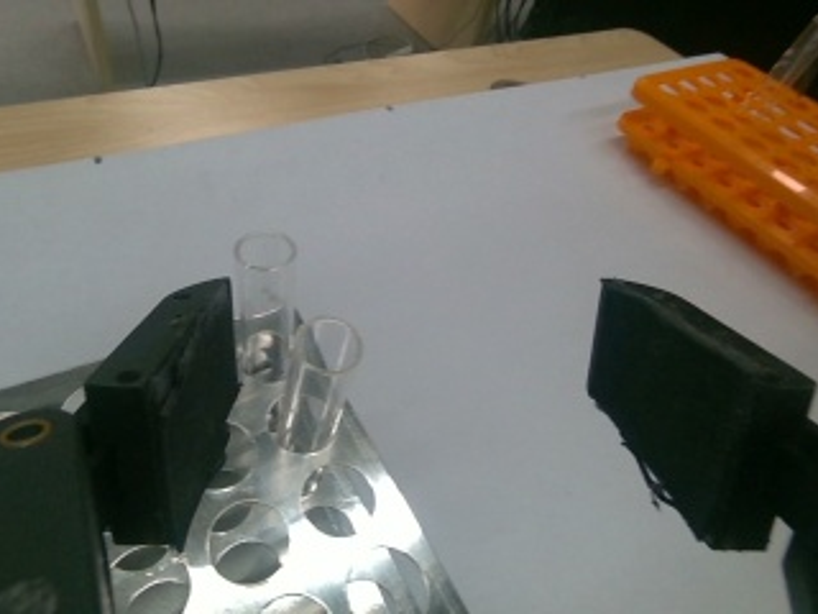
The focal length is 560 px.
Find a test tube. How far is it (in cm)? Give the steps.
Pixel: (310, 402)
Edges: (287, 378), (344, 392)
Size in the image = sqrt((344 - 287)^2 + (392 - 378)^2) = 59 px
Physical size ≈ 1.7 cm
Distance from the camera = focal length * physical size / size in the image = 560 * 1.7 / 59 = 16.1 cm
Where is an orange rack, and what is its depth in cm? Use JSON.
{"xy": [778, 165], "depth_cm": 33.7}
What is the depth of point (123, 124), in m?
0.38
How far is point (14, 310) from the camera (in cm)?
24.5
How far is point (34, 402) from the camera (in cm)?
14.0
